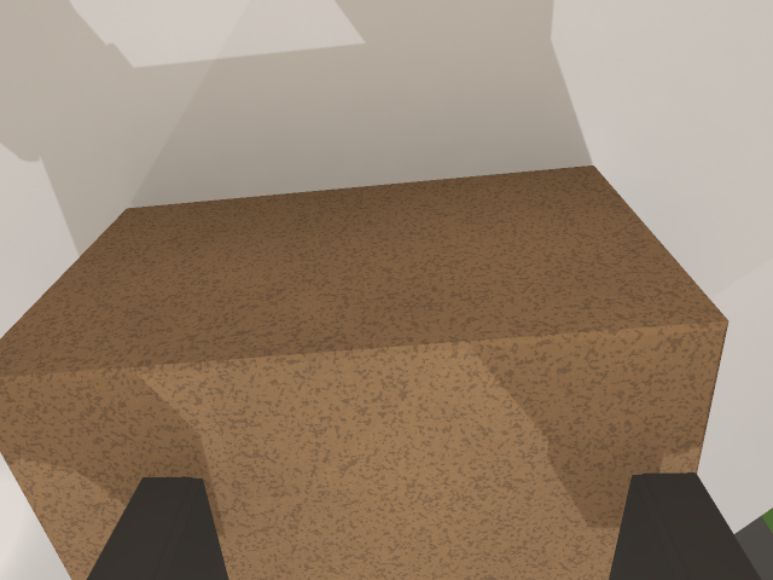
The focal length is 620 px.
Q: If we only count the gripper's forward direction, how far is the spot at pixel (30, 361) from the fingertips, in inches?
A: Approximately 0.4in
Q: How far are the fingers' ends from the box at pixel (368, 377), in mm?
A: Approximately 26mm
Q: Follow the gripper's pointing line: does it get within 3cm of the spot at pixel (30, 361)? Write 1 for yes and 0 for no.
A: 0
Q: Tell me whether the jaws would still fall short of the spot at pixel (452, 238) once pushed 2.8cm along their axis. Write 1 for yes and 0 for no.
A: 1
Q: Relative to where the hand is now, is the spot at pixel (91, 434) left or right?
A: Left
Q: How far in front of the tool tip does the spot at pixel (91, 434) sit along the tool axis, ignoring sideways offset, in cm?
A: Approximately 0.6cm
